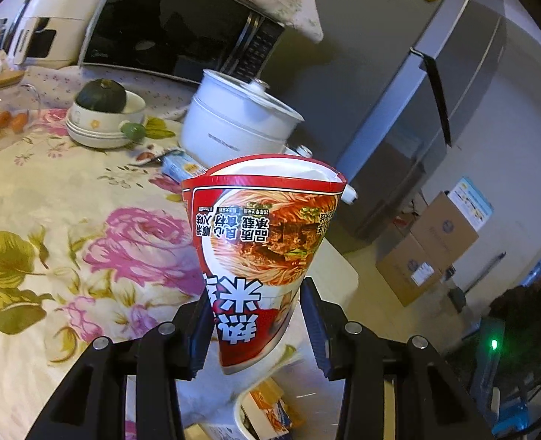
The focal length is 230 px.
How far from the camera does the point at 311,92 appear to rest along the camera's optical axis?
0.621 meters

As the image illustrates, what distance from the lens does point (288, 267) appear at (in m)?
0.081

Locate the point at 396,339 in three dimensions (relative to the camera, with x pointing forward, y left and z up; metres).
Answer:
(0.846, -0.599, -0.545)

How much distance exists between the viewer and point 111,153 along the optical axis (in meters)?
0.320

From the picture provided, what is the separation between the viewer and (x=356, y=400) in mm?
42

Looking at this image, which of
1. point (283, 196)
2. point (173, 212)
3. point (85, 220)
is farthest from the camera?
point (173, 212)

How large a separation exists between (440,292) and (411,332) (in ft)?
3.885

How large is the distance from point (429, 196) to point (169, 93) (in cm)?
263.5

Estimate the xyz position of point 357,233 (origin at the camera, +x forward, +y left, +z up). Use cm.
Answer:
(96.2, -38.7, -5.6)

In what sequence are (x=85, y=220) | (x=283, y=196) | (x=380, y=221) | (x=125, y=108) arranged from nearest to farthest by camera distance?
(x=283, y=196) → (x=85, y=220) → (x=125, y=108) → (x=380, y=221)

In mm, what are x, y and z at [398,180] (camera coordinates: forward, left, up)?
(776, -495, 156)

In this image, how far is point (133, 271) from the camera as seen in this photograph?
20.7 cm

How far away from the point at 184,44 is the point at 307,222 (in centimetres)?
53.9

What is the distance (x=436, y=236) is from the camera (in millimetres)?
990

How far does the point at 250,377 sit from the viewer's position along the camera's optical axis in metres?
0.186

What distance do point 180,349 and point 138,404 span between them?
0.028 meters

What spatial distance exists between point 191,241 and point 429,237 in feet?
3.974

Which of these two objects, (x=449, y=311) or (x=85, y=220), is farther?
(x=449, y=311)

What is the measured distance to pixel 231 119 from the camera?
14.41 inches

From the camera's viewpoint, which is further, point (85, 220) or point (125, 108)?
point (125, 108)

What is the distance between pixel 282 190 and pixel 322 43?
30.48 inches

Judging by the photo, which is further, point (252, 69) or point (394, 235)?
point (394, 235)

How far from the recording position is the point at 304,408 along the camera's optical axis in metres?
0.375
